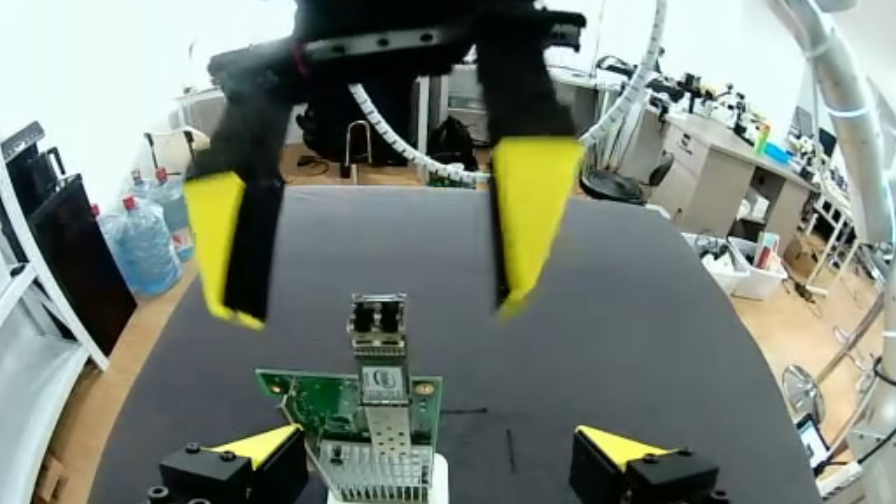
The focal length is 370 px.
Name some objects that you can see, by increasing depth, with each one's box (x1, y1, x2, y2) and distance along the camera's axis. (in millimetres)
1. green circuit board: [256, 369, 443, 450], 129 mm
2. large plastic water bottle: [116, 196, 182, 296], 1238 mm
3. white desk: [651, 114, 816, 252], 1351 mm
4. large plastic water bottle: [145, 166, 194, 262], 1400 mm
5. white plastic bin: [681, 233, 749, 296], 1434 mm
6. black office chair: [581, 152, 676, 206], 1487 mm

